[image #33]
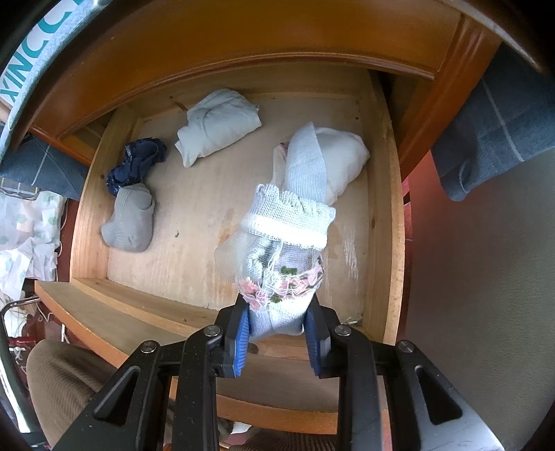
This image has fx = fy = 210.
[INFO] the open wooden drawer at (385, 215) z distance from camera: 153 millimeters
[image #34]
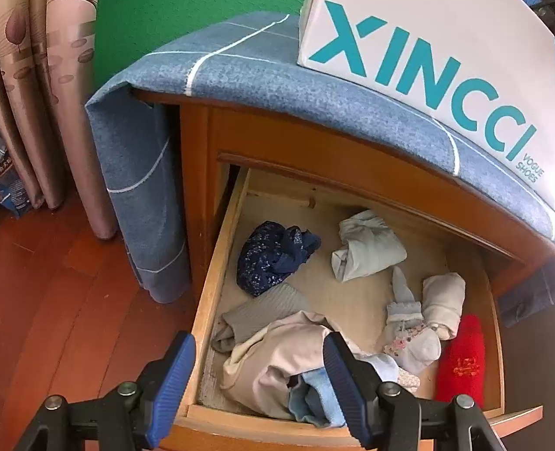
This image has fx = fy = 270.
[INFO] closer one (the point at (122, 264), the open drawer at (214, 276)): The open drawer at (214, 276)
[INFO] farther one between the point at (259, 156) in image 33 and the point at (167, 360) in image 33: The point at (259, 156) in image 33
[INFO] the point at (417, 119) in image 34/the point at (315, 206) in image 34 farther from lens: The point at (315, 206) in image 34
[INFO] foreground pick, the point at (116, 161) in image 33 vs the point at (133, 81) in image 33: The point at (133, 81) in image 33
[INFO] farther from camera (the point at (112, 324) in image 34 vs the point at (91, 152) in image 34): The point at (112, 324) in image 34
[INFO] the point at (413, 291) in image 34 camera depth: 349 millimeters
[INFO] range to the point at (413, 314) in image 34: 290 millimeters
